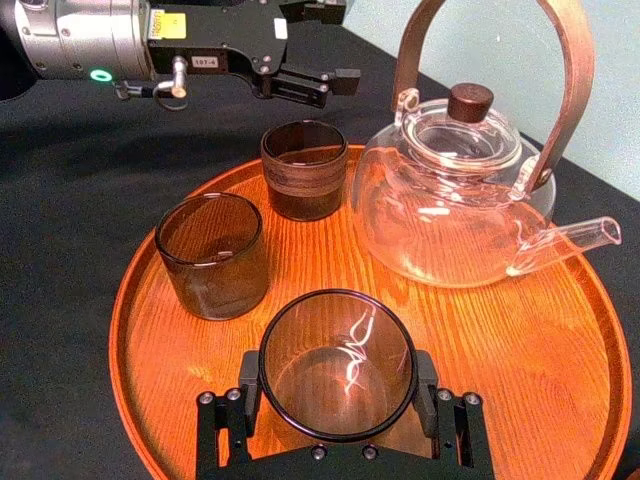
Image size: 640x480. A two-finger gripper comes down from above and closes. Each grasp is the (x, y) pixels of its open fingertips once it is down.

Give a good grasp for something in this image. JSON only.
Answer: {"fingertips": [[252, 175], [358, 171]]}

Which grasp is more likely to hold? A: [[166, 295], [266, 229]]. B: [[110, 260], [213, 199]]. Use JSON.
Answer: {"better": "A", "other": "misses"}

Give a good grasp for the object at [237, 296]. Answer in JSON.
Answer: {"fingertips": [[150, 276], [281, 241]]}

